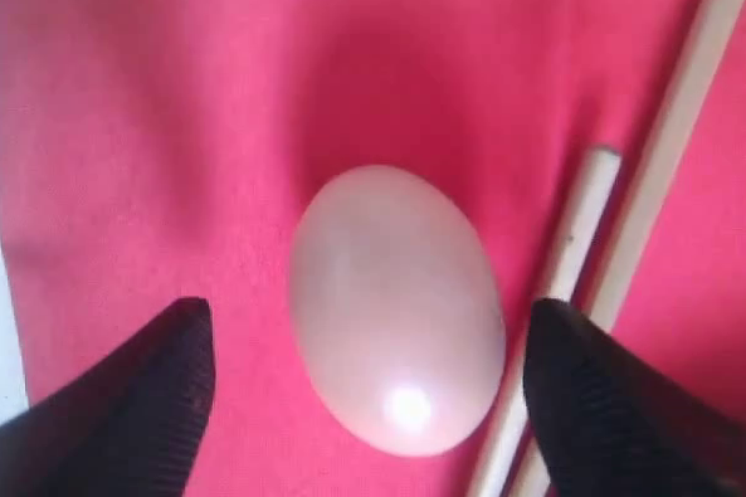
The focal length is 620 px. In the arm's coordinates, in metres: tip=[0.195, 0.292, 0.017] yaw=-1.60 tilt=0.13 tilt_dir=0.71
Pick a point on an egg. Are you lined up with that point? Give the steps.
Egg: pixel (394, 308)
Spot straight below the gripper: (374, 344)
Gap right in the picture: about 0.004 m
Gap up in the picture: about 0.011 m
Picture right, in the arm's axes = (cos(yaw), sin(yaw)) = (cos(-1.60), sin(-1.60)) = (-0.029, -1.000)
Picture up, in the arm's axes = (-sin(yaw), cos(yaw)) = (1.000, -0.029)
Move = gap right * picture right + gap up * picture up = 0.004 * (-0.029, -1.000) + 0.011 * (1.000, -0.029) = (0.011, -0.004) m
Goal = tip + move = (0.195, 0.292) + (0.011, -0.004) = (0.206, 0.288) m
Length of the move = sqrt(0.011^2 + (-0.004)^2) = 0.012 m
Lined up (within 0.02 m)? 0.012 < 0.02, so yes
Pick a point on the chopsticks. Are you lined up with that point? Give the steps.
Chopsticks: pixel (673, 144)
Spot straight below the gripper: (374, 344)
Gap right in the picture: about 0.061 m
Gap up in the picture: about 0.037 m
Picture right, in the arm's axes = (cos(yaw), sin(yaw)) = (cos(-1.60), sin(-1.60)) = (-0.029, -1.000)
Picture up, in the arm's axes = (-sin(yaw), cos(yaw)) = (1.000, -0.029)
Move = gap right * picture right + gap up * picture up = 0.061 * (-0.029, -1.000) + 0.037 * (1.000, -0.029) = (0.035, -0.062) m
Goal = tip + move = (0.195, 0.292) + (0.035, -0.062) = (0.230, 0.230) m
Length of the move = sqrt(0.035^2 + (-0.062)^2) = 0.071 m
Lined up (within 0.02 m)? 0.071 >= 0.02, so no
